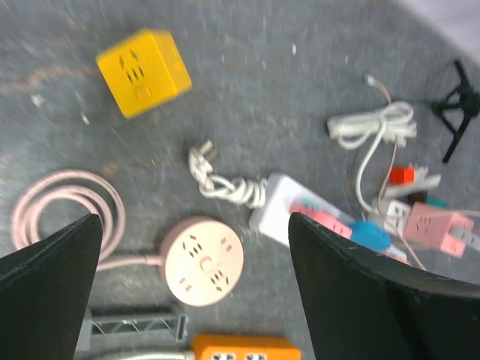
### Do you know how wide the yellow cube is (centimeters)?
~7.5 cm

